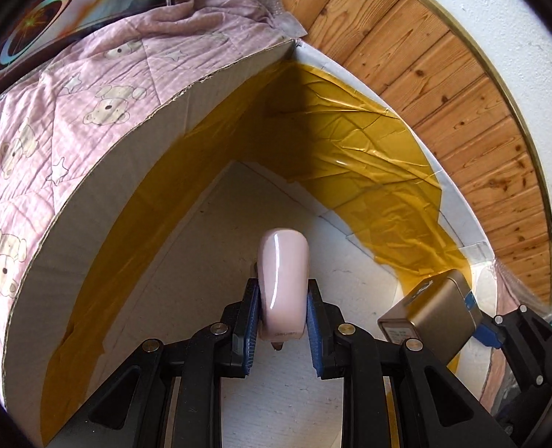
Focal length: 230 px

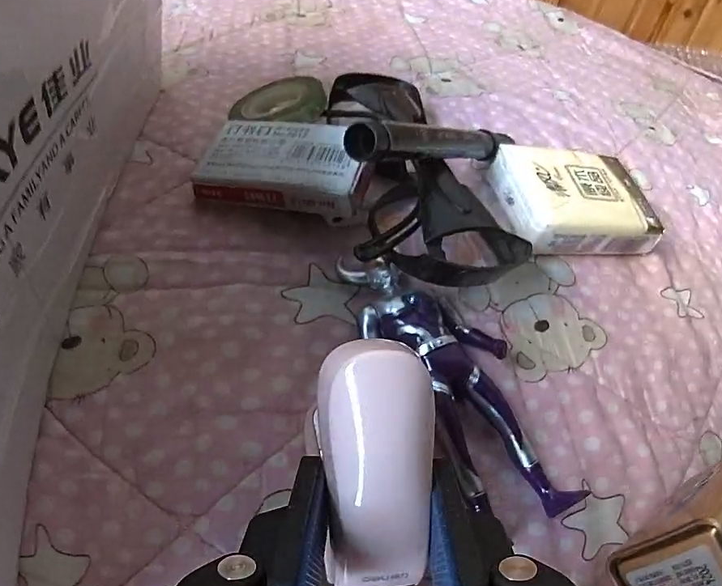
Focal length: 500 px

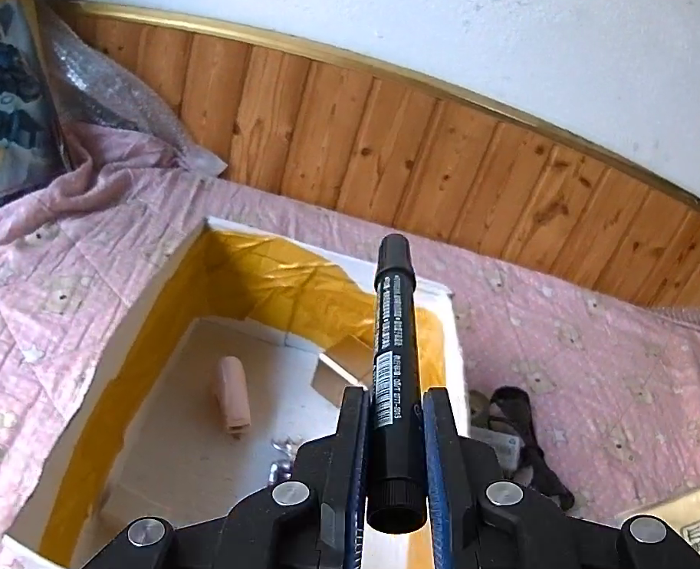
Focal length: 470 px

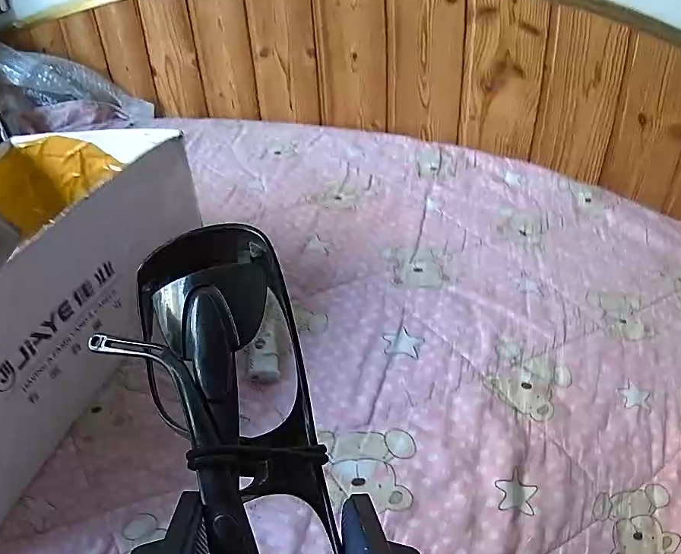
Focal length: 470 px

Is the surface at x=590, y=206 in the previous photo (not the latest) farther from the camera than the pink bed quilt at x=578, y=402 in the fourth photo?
yes
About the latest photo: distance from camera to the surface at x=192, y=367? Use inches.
4.8 in
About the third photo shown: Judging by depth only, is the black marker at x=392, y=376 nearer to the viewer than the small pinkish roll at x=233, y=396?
yes
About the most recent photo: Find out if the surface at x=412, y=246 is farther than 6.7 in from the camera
yes
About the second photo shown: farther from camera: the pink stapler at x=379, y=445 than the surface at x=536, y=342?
no
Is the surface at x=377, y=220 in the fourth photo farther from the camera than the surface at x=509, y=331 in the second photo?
yes
